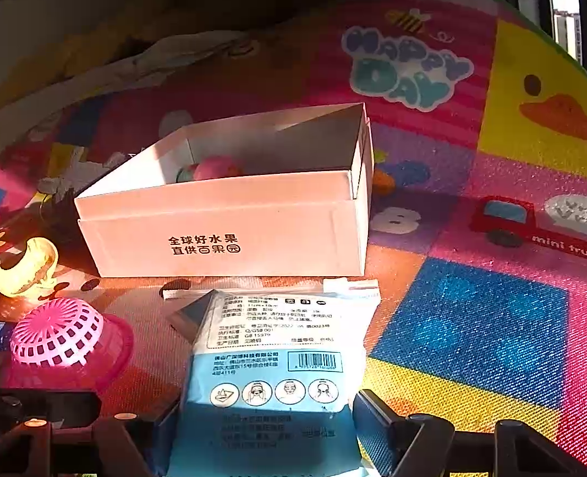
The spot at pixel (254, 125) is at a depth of 405 millimetres.
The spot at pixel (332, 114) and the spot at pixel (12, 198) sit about 536 millimetres from each other.
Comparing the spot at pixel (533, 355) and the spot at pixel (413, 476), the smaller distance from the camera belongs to the spot at pixel (413, 476).
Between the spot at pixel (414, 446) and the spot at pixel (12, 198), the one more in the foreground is the spot at pixel (414, 446).
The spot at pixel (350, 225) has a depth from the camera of 224 millimetres.
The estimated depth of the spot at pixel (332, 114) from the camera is 386 millimetres.
